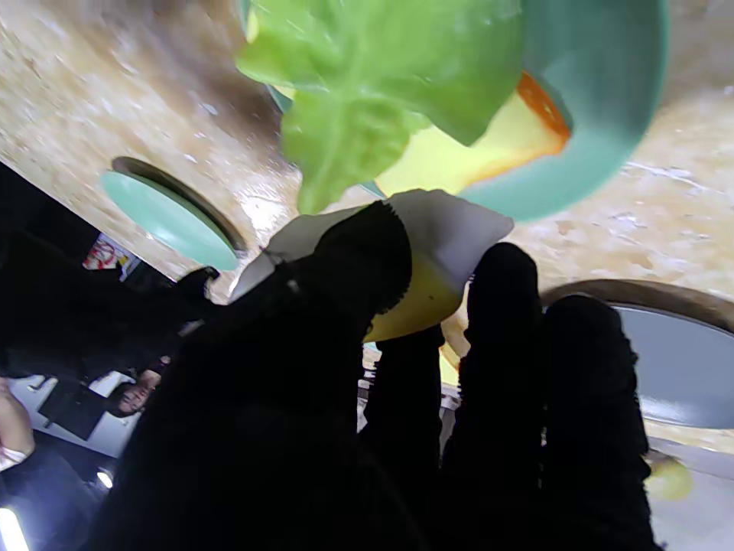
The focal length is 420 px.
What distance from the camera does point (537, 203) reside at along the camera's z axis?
20.6 centimetres

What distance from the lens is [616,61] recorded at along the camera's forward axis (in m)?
0.144

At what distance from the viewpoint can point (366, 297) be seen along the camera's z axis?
0.080 metres

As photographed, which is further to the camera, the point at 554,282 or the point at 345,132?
the point at 554,282

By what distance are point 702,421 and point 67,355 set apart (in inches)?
17.13

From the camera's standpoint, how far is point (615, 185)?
20.2 centimetres

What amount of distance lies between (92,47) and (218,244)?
231 millimetres

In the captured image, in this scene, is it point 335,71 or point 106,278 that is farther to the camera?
point 106,278

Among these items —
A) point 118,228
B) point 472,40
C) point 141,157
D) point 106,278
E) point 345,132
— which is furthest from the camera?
point 118,228

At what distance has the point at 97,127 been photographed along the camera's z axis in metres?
0.415

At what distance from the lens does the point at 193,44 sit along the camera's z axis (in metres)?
0.258

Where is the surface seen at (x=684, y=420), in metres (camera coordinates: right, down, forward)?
(0.261, 0.119, 0.332)

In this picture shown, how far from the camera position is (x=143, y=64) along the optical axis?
0.298 m

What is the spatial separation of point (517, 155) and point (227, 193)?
0.979ft

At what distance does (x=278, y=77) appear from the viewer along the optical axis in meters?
0.185

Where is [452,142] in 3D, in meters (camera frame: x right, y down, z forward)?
(0.041, -0.063, 0.198)

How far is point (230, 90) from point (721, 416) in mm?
424

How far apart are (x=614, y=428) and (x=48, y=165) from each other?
71.6 cm

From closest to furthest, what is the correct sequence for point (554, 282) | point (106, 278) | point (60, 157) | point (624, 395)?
point (624, 395)
point (106, 278)
point (554, 282)
point (60, 157)

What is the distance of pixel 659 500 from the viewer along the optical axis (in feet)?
1.453

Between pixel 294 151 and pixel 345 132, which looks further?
pixel 294 151

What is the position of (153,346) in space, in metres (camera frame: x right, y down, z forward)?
(-0.120, 0.040, 0.237)

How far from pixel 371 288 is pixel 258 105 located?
0.784ft
